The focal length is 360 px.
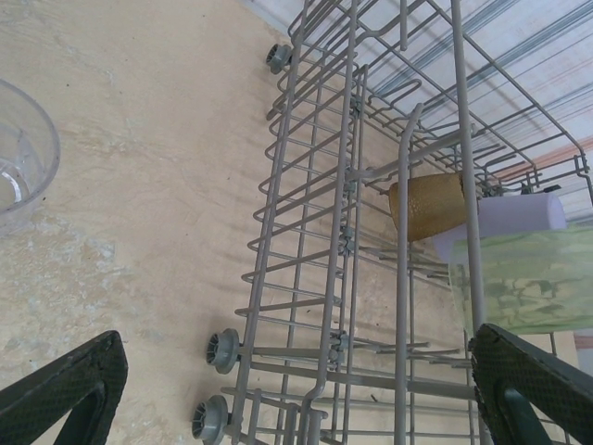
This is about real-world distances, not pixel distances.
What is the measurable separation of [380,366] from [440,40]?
1.462ft

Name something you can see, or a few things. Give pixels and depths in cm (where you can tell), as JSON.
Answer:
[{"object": "yellow-green cup", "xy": [528, 283]}, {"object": "clear cup", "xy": [23, 158]}, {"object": "amber cup", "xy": [426, 206], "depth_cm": 38.5}, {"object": "lavender cup", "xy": [523, 215], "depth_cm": 38.9}]

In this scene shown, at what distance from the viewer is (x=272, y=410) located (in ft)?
1.075

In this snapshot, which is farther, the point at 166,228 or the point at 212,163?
the point at 212,163

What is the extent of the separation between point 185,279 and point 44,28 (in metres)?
0.246

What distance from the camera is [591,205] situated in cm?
79.2

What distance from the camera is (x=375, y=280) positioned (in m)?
0.451

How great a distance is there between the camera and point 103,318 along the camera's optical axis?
272mm

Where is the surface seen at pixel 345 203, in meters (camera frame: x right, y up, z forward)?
(0.061, 0.019, 0.419)

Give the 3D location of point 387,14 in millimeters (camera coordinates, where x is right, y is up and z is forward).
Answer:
(128, 277, 483)

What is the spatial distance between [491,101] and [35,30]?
61.3 cm

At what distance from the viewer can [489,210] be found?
1.368ft

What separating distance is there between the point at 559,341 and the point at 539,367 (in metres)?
0.818

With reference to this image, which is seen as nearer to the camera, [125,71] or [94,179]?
[94,179]

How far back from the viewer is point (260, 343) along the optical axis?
1.106 ft

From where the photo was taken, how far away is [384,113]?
570 millimetres

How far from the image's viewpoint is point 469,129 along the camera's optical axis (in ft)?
0.560

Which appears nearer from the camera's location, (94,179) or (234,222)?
(94,179)
